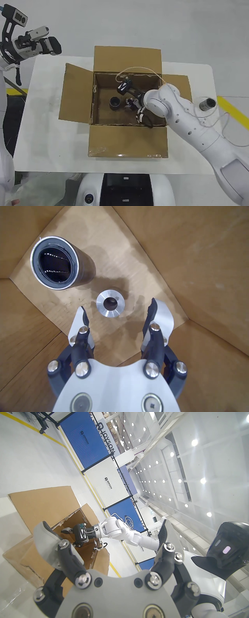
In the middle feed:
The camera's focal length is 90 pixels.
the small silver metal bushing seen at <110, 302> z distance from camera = 13.0 cm.
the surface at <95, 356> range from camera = 20.1 cm.
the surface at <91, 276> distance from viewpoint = 13.9 cm.
